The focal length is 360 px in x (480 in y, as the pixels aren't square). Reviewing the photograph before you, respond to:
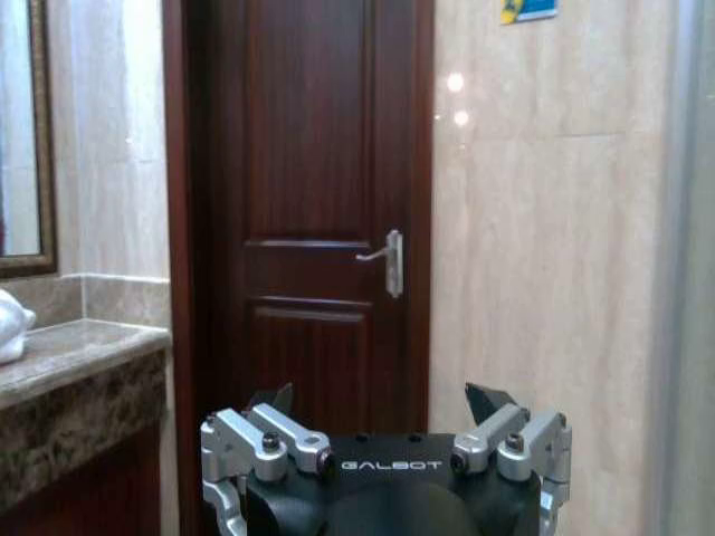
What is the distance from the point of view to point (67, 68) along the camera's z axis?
122.1cm

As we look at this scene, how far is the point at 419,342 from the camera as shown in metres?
0.948

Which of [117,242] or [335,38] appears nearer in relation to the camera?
[335,38]

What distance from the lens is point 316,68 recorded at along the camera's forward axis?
3.609 ft

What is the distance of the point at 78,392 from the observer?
2.955 ft

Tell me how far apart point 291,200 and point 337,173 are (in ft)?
0.546

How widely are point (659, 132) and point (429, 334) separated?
0.606 meters

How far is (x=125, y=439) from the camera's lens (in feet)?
3.514

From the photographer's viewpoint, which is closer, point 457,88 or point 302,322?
point 457,88

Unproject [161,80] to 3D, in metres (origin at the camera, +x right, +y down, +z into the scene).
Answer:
(-0.636, -0.453, 1.148)

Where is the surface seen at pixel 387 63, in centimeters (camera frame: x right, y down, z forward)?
(6.9, -44.8, 104.2)

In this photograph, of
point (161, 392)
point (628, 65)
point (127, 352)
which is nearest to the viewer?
point (628, 65)

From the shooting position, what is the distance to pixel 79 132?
48.62 inches

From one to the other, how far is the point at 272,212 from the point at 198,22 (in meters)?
0.498

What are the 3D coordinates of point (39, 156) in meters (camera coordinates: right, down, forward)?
(-0.984, -0.263, 1.107)

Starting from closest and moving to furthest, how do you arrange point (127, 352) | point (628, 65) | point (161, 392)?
point (628, 65) < point (127, 352) < point (161, 392)

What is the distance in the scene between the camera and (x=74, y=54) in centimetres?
122.7

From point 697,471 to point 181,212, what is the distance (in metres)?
1.394

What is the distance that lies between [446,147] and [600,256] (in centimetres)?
40.5

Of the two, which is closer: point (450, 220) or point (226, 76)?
point (450, 220)

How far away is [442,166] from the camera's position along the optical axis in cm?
92.9

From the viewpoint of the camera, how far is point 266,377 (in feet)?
3.974

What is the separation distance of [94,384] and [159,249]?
361 mm
